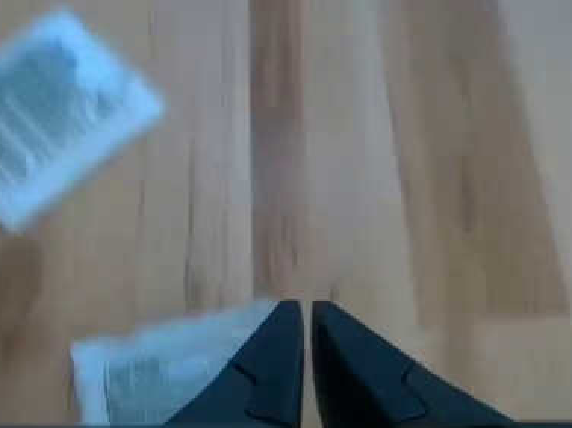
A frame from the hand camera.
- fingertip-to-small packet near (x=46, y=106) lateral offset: Left: 76mm.
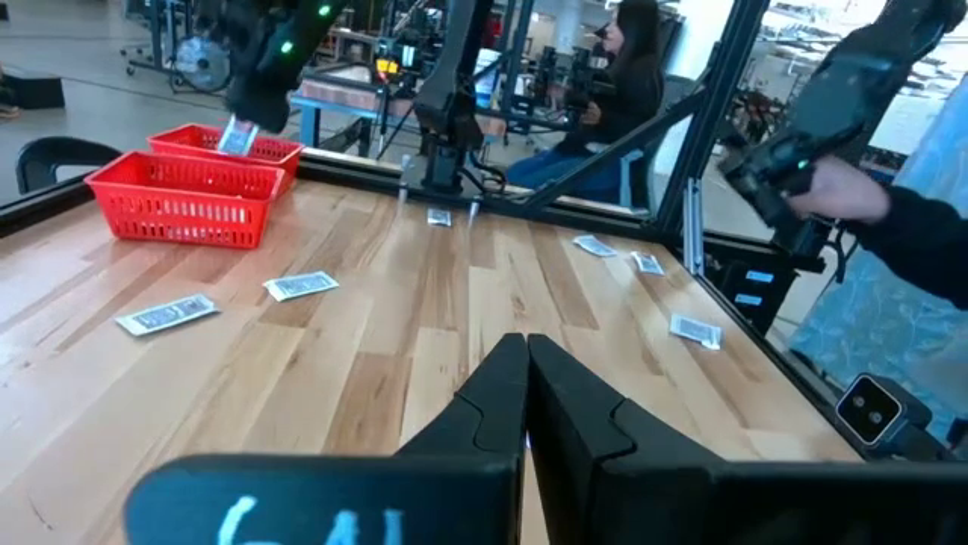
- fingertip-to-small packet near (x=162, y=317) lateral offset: Left: 260mm.
